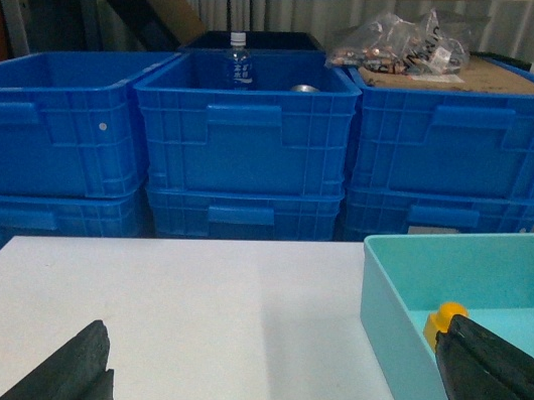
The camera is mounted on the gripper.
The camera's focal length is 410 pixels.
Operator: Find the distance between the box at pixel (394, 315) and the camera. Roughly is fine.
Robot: around 36 centimetres
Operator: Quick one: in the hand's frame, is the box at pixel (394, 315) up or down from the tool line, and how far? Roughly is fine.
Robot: down: 17 centimetres
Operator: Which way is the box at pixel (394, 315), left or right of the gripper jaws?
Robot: right
